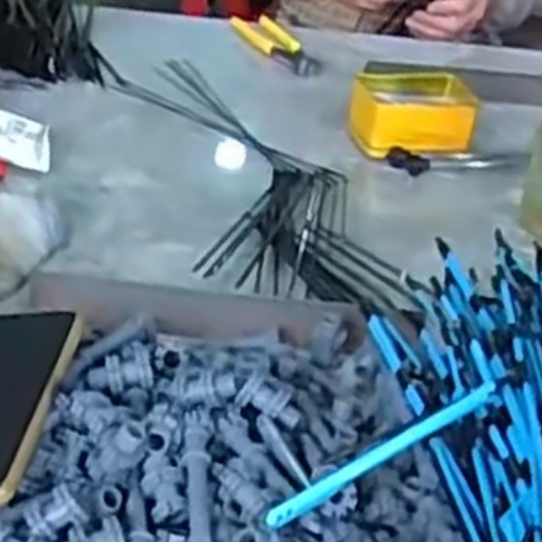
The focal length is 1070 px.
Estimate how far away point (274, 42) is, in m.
1.223
